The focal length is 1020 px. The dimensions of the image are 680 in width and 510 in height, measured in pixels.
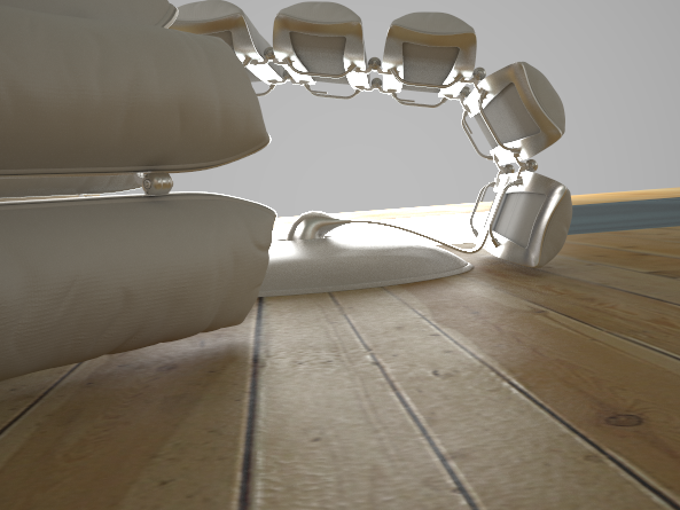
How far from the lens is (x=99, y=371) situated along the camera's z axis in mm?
874

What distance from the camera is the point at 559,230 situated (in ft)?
4.61

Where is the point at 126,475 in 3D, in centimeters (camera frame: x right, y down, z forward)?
(-11, 11, 53)

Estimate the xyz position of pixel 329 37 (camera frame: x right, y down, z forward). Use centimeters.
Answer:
(-1, -31, 141)

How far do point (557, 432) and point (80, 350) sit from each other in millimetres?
404

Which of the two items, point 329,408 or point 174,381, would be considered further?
point 174,381

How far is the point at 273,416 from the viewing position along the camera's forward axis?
64cm

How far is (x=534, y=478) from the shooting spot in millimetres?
468

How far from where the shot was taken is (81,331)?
2.58 ft

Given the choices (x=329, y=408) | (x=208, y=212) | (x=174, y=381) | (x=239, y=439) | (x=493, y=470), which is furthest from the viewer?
(x=208, y=212)

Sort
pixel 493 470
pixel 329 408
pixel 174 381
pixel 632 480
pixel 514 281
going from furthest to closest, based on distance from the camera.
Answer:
1. pixel 514 281
2. pixel 174 381
3. pixel 329 408
4. pixel 493 470
5. pixel 632 480

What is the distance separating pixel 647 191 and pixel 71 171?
20.7ft

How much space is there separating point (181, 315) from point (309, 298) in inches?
19.2

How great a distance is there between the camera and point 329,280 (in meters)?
1.44

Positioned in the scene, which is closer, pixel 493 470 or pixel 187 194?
pixel 493 470

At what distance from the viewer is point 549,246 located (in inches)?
55.4

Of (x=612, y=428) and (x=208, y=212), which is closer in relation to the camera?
(x=612, y=428)

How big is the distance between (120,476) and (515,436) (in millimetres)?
205

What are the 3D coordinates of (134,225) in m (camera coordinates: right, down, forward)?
(-0.17, -0.03, 0.84)

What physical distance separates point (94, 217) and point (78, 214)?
0.01 meters

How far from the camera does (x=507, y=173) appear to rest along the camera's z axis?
1.80 meters

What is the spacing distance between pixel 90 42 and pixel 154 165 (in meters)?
0.15

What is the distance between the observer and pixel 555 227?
55.2 inches
